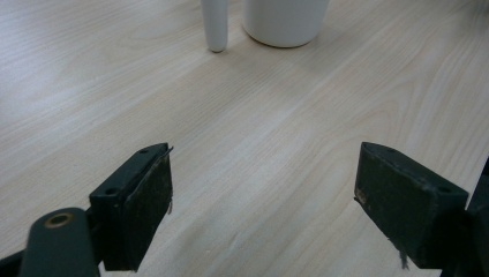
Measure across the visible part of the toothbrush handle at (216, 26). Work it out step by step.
Physical size ≈ 1.8 cm
Endpoints: (204, 26), (227, 26)
Size in the image = 227 - 204 = 23 px
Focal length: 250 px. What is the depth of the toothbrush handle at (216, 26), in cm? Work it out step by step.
Distance = focal length * physical size / size in the image = 250 * 1.8 / 23 = 19.6 cm
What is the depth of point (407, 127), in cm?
17.2
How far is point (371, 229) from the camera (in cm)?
13.0
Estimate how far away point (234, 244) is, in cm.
12.3
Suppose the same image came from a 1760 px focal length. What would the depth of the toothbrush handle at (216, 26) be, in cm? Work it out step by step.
Distance = focal length * physical size / size in the image = 1760 * 1.8 / 23 = 137.7 cm
